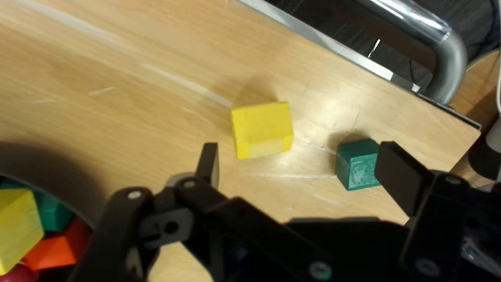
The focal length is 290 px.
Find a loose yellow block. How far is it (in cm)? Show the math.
Pixel: (262, 129)
Edge pixels: (233, 134), (292, 125)
Span in pixels = sqrt((292 - 233)**2 + (134 - 125)**2) = 60 px
True span ~ 4.1 cm
Distance from the camera = focal length * true span / span in pixels = 290 * 4.1 / 60 = 19.8 cm
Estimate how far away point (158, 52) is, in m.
0.195
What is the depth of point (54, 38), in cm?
18.3
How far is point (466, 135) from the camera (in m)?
0.269
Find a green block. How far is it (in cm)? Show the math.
Pixel: (357, 164)
Edge pixels: (356, 140), (358, 189)
Span in pixels = sqrt((358 - 356)**2 + (189 - 140)**2) = 49 px
True span ~ 4.2 cm
Distance from the camera = focal length * true span / span in pixels = 290 * 4.2 / 49 = 24.9 cm
